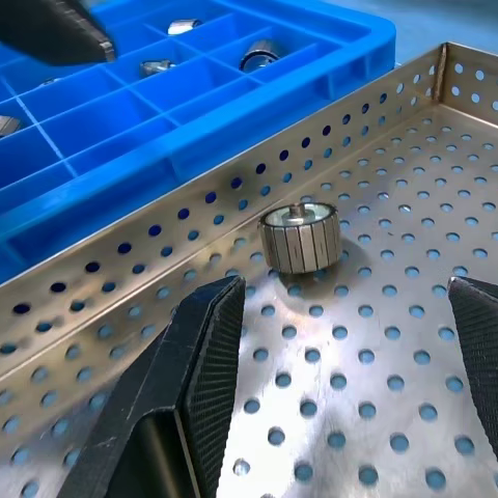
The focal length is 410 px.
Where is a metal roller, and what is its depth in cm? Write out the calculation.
Pixel: (301, 241)
Edges: (262, 243), (339, 232)
Size in the image = √((339 - 262)² + (243 - 232)²) = 78 px
Actual size ≈ 3.4 cm
Depth = focal length · actual size / size in the image = 410 · 3.4 / 78 = 17.9 cm
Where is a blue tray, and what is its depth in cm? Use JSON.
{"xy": [110, 139], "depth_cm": 21.5}
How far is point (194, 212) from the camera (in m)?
0.190
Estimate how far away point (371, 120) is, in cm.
24.0
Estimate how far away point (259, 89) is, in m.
0.198
